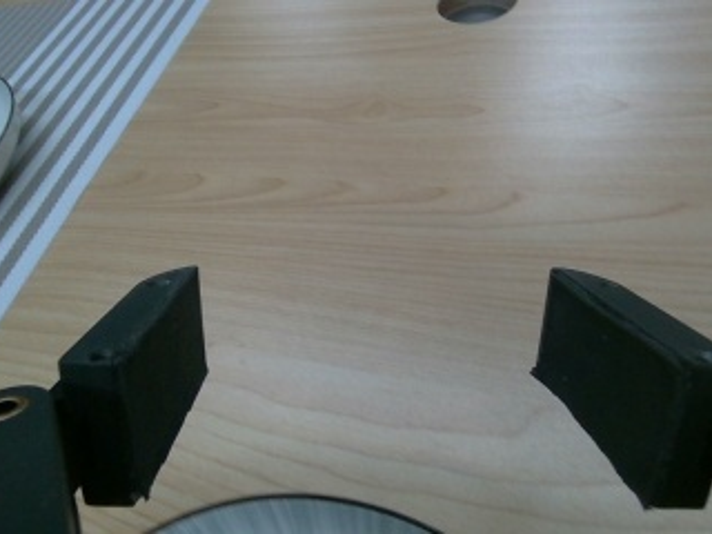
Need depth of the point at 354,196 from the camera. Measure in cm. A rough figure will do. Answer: 24 centimetres.
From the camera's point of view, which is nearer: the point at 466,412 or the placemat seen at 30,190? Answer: The point at 466,412.
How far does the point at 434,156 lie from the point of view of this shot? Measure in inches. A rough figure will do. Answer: 10 inches.
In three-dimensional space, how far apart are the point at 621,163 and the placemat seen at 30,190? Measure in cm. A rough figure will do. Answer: 33 centimetres.
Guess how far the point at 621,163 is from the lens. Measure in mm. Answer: 224 millimetres.
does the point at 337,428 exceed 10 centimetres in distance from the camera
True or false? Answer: True.
